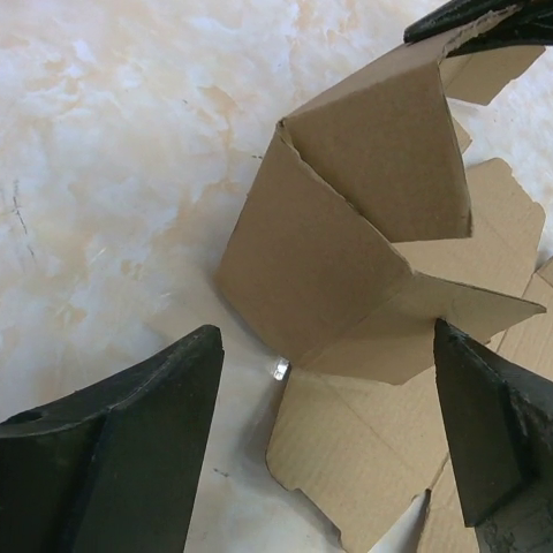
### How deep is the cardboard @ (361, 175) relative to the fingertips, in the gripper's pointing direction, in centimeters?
1.1 cm

